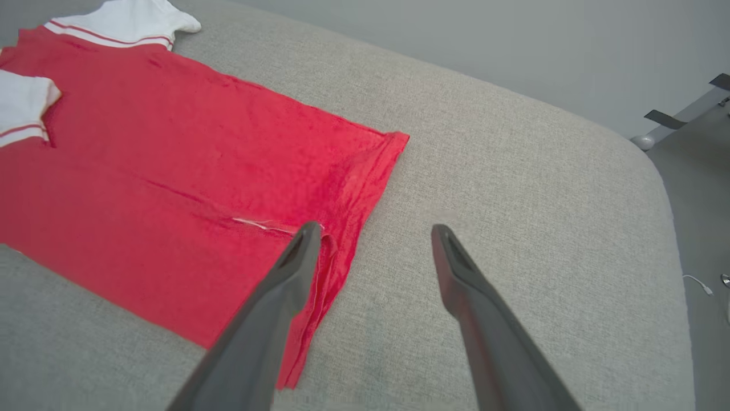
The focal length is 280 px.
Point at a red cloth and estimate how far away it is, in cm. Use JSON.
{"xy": [183, 152], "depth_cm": 25.1}
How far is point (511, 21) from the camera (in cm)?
44.9
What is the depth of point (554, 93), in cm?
52.3
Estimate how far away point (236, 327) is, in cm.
6.4
